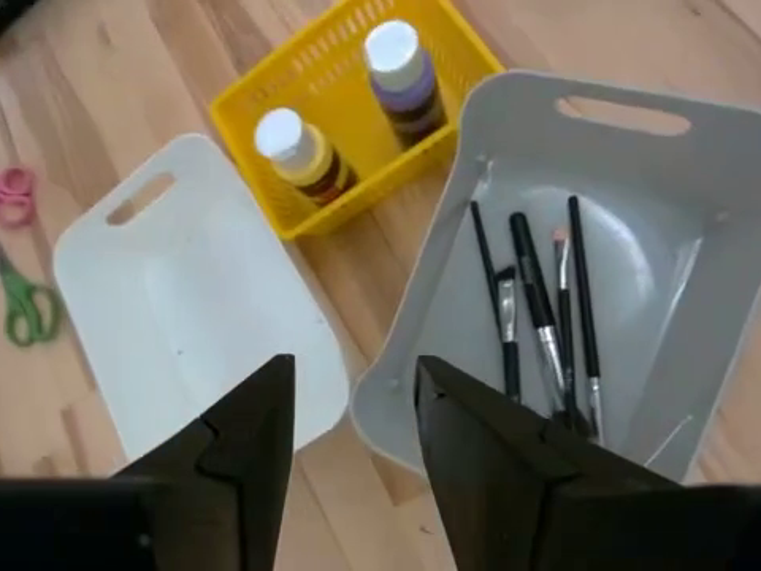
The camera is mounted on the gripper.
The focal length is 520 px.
fingertip-to-grey plastic bin at pixel <752, 238> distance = 22 centimeters
